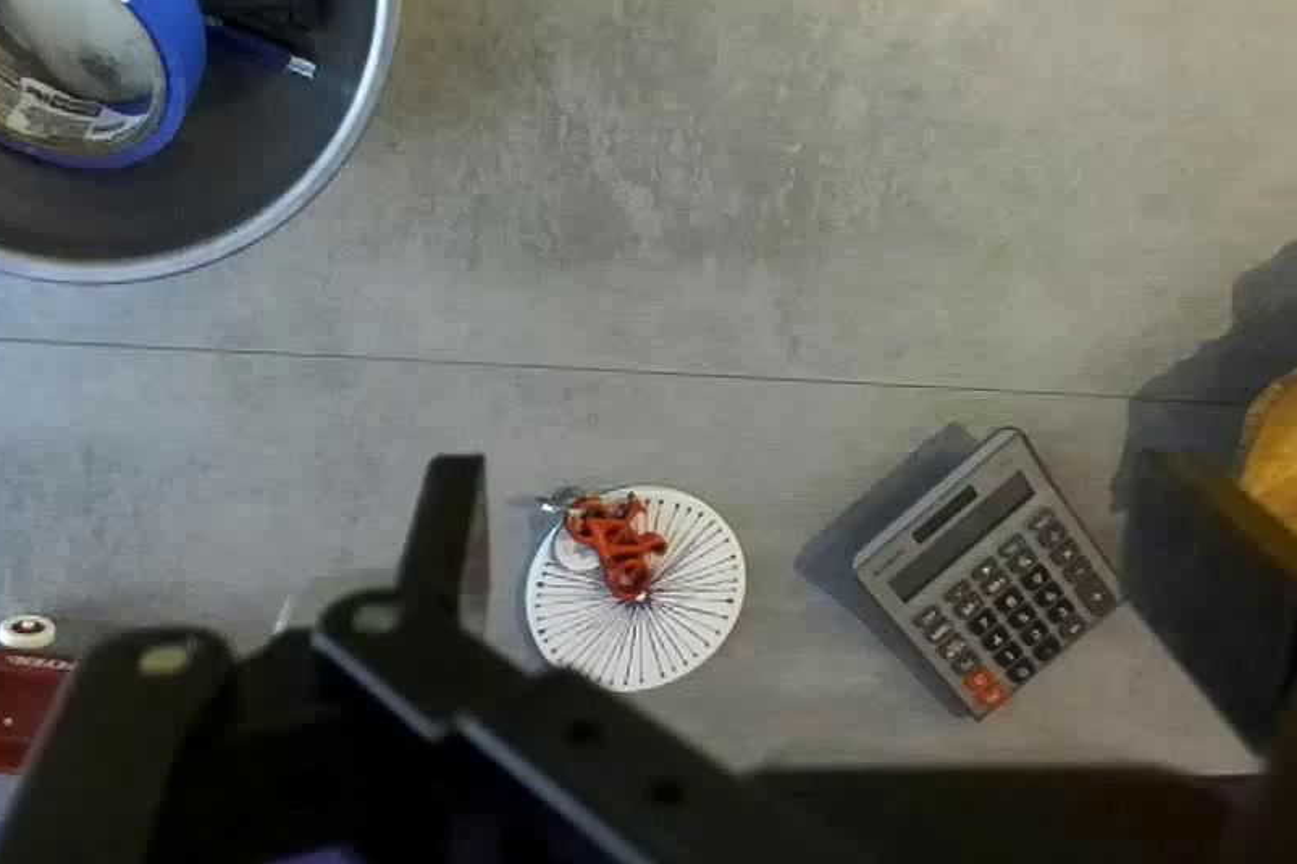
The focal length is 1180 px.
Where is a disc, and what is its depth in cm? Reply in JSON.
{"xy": [656, 638], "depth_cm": 55.4}
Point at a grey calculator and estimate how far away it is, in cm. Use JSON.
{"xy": [990, 574], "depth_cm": 57.2}
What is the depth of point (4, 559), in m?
0.488
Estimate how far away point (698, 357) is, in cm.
52.4
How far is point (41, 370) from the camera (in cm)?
46.7
